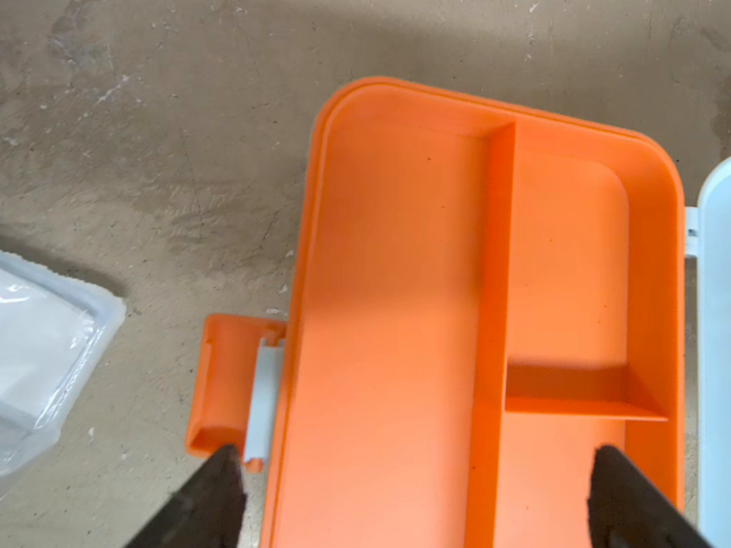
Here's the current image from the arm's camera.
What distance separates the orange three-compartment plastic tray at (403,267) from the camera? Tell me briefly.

It's roughly 0.185 m from the lens.

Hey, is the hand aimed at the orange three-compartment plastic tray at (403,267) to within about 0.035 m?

Yes

